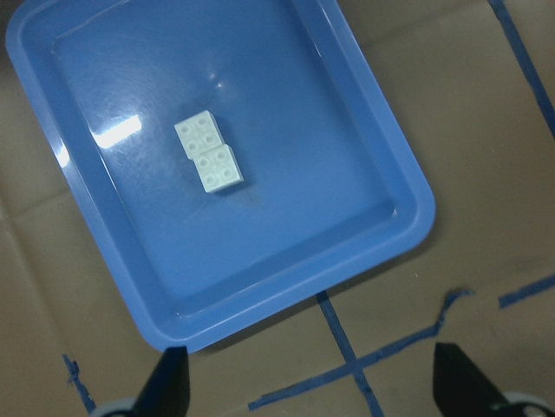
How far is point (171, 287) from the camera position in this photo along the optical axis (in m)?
0.367

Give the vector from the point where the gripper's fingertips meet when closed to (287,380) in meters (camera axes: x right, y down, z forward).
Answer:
(-0.005, 0.096, 0.199)

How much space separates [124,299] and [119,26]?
0.245 metres

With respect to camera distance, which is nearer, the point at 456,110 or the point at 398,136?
the point at 398,136

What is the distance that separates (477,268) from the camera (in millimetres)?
344

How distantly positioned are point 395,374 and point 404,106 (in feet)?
0.765

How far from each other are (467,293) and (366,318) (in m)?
0.089

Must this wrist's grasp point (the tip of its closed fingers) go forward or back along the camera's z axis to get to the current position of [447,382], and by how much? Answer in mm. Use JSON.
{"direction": "back", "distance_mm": 25}

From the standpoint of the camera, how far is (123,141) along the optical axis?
14.55 inches

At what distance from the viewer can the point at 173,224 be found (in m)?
0.366

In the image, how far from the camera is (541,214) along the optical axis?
0.340 metres

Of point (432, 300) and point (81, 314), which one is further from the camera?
point (81, 314)

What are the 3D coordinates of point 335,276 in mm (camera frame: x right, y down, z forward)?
(45, 55, 324)

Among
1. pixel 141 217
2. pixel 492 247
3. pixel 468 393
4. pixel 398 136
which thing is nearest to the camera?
pixel 468 393

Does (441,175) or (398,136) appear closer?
(398,136)

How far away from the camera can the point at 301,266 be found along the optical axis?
353 mm

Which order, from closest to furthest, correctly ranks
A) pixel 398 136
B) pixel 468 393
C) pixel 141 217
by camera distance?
pixel 468 393, pixel 398 136, pixel 141 217

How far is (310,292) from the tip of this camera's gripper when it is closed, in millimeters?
166

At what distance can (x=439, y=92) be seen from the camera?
34.7 centimetres

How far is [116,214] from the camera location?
36.1 centimetres

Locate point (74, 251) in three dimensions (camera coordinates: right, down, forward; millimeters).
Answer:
(-191, 40, 375)

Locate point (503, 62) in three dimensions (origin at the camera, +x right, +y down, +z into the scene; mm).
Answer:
(191, -124, 342)

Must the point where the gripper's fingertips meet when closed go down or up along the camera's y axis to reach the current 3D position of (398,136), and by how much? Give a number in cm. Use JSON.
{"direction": "up", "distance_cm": 11.4}

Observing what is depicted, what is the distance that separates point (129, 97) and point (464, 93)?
29.6cm

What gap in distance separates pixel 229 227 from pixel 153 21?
0.653 ft

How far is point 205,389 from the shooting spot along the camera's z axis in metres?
0.366

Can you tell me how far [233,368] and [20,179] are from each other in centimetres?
26.6
